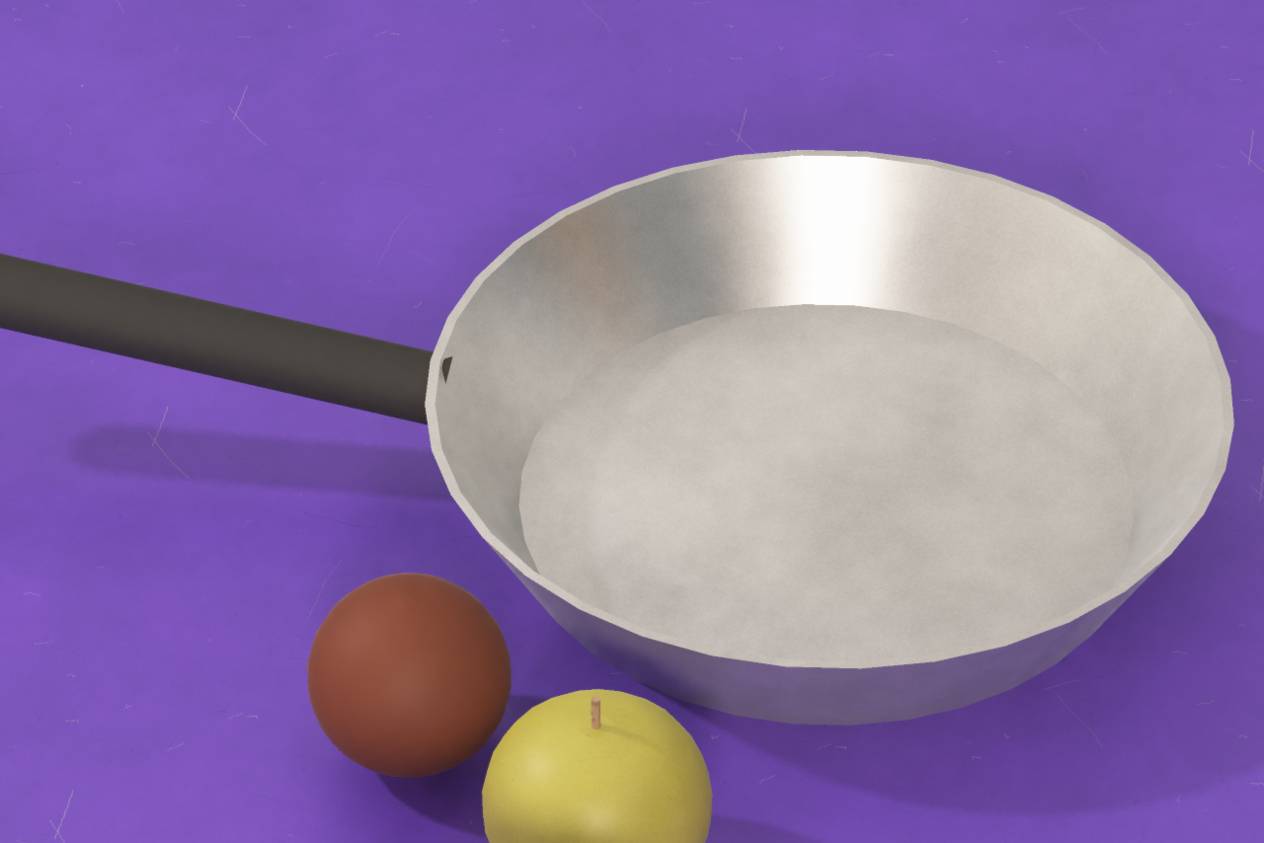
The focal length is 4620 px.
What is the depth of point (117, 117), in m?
1.556
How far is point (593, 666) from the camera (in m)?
1.348
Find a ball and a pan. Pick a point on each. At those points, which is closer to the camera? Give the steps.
Ball: pixel (409, 675), depth ≈ 127.5 cm
Pan: pixel (778, 421), depth ≈ 142.6 cm
Depths: 127.5 < 142.6
Closer to the camera: ball
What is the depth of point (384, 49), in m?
1.585
